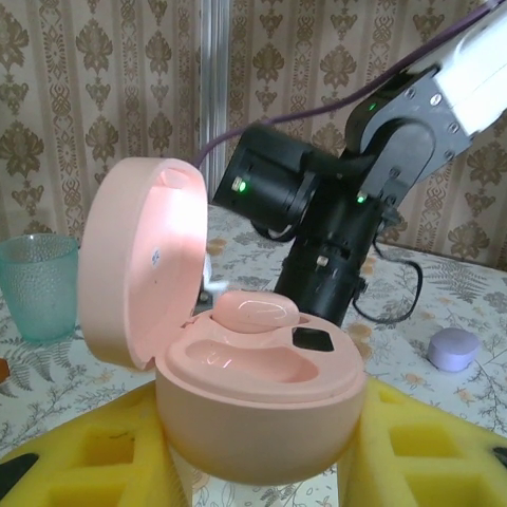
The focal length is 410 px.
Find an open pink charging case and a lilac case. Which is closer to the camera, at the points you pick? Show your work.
Open pink charging case: at (259, 407), depth ≈ 5.8 cm
Lilac case: at (454, 348), depth ≈ 41.7 cm
Compare the depths: 5.8 < 41.7
Answer: open pink charging case
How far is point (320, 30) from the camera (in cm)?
73.5
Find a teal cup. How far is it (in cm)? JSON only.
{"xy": [35, 285], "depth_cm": 38.3}
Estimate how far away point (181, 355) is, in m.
0.068
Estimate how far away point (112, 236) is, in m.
0.062
